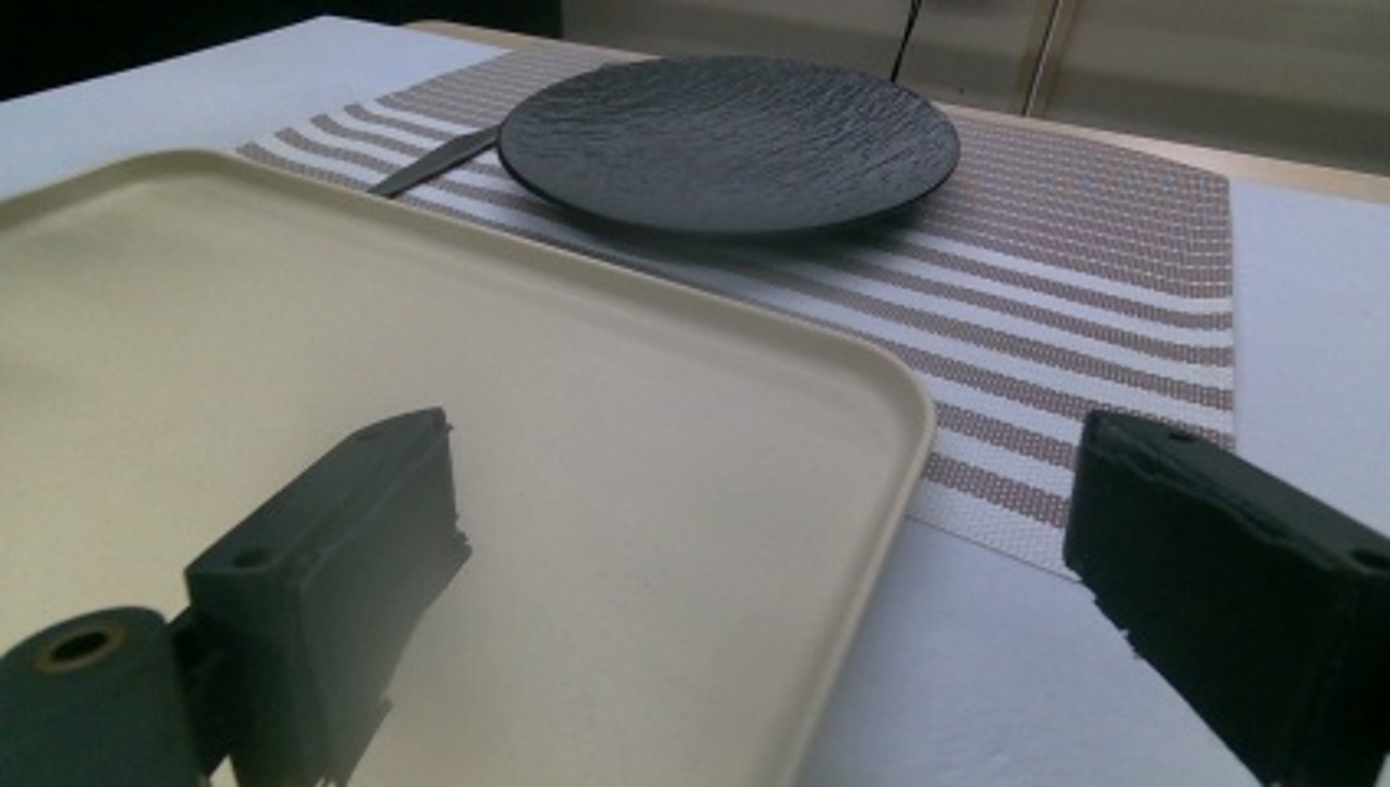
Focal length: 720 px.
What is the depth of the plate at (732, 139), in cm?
31.5
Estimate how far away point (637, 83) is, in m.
0.386
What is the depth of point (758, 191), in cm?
30.5
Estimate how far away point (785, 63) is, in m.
0.397
